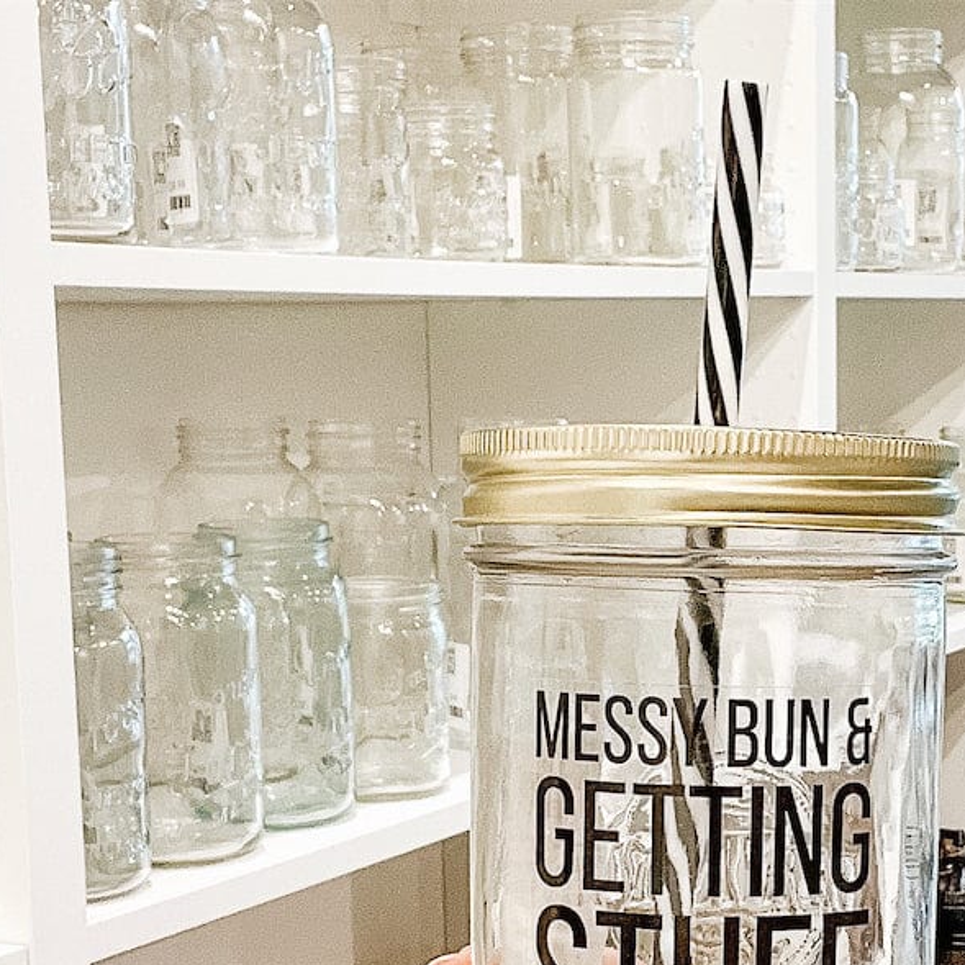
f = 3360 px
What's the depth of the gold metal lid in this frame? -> Approx. 568 mm
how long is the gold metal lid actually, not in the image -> Approx. 83 mm
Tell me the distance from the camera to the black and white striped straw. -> Approx. 598 mm
